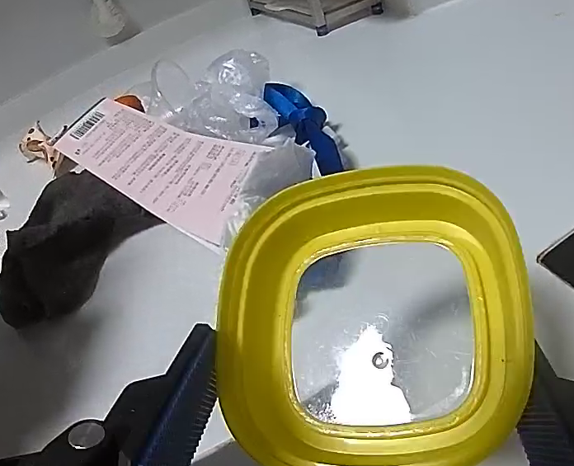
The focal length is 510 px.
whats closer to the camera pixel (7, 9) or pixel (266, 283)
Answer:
Pixel (266, 283) is closest.
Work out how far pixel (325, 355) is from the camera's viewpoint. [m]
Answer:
Looks like 0.197 metres.
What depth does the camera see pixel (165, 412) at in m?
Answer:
Depth: 0.087 metres.
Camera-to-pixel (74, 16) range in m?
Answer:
Around 0.591 metres.
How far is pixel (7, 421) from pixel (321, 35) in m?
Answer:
About 0.449 metres.
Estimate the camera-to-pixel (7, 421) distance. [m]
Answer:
I'd estimate 0.221 metres.
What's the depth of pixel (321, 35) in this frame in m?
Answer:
Maybe 0.503 metres.
